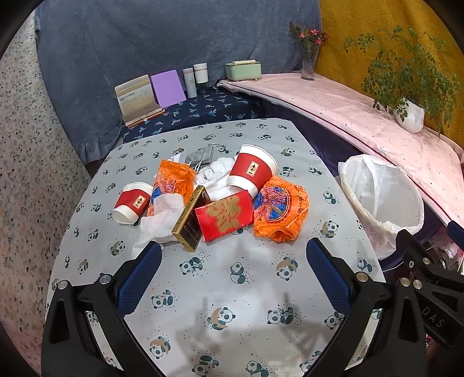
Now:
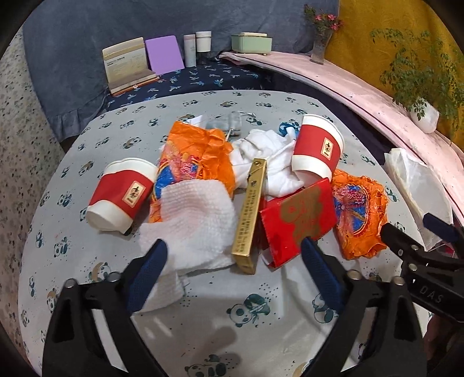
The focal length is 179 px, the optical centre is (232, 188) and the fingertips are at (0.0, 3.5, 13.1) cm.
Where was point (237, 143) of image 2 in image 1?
[203, 170]
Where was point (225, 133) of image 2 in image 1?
[197, 163]
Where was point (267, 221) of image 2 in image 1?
[199, 216]
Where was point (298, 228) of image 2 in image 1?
[220, 220]
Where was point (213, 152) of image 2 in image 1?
[182, 177]
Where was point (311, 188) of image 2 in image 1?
[231, 197]
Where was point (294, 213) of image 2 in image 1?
[217, 211]
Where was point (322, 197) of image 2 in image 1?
[239, 202]
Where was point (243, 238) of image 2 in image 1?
[178, 225]
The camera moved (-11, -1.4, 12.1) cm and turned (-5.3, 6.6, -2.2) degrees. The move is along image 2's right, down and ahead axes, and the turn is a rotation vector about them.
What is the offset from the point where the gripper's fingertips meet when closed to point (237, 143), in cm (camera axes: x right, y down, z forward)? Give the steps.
In image 1: (203, 170)
Lens distortion: small
Corrected for the turn = (203, 170) rotated by (5.3, -6.6, 2.2) degrees = (182, 151)
Shift in x = 182 - 237 = -55 px
Pixels from centre = 182 - 232 = -50 px
Depth = (focal length · move right - pixels from centre · move ahead) / shift = (179 · (-11) - (-50) · 12.1) / (-55) = (-1969 - (-605)) / (-55) = -1364 / (-55) = 24.8 cm
Right of the camera = (x - centre x) · depth / focal length = (237 - 232) · 24.8 / 179 = 0.7 cm
Down from the camera = (y - centre y) · depth / focal length = (143 - 188) · 24.8 / 179 = -6.2 cm
From the fingertips = (right, down, depth) - fingertips = (0.7, -6.2, 24.8) - (0.0, 3.5, 13.1) = (0.7, -9.7, 11.7) cm
Would closing now pinch that exact spot? no
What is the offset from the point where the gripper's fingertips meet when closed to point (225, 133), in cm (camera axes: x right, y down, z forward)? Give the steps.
In image 1: (197, 163)
Lens distortion: small
Corrected for the turn = (197, 163) rotated by (5.3, -6.6, 2.2) degrees = (176, 143)
Shift in x = 176 - 225 = -49 px
Pixels from centre = 176 - 232 = -56 px
Depth = (focal length · move right - pixels from centre · move ahead) / shift = (179 · (-11) - (-56) · 12.1) / (-49) = (-1969 - (-677.6)) / (-49) = -1291.4 / (-49) = 26.4 cm
Right of the camera ≈ -1.0 cm
Down from the camera ≈ -8.4 cm
From the fingertips = (right, down, depth) - fingertips = (-1.0, -8.4, 26.4) - (0.0, 3.5, 13.1) = (-1.0, -11.9, 13.3) cm
Would closing now pinch that exact spot? no
